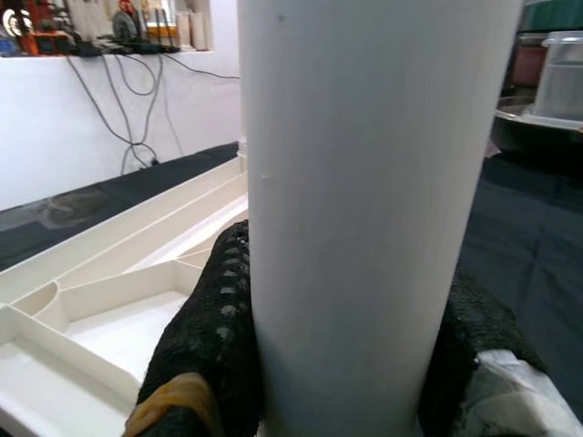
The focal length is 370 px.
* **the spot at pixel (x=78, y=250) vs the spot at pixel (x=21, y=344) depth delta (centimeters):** 6.0
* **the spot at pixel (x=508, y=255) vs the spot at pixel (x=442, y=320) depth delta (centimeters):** 24.3
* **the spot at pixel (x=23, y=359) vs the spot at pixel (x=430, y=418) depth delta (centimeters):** 14.2
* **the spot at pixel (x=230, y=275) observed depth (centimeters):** 6.9
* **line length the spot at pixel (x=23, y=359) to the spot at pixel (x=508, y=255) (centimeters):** 34.9
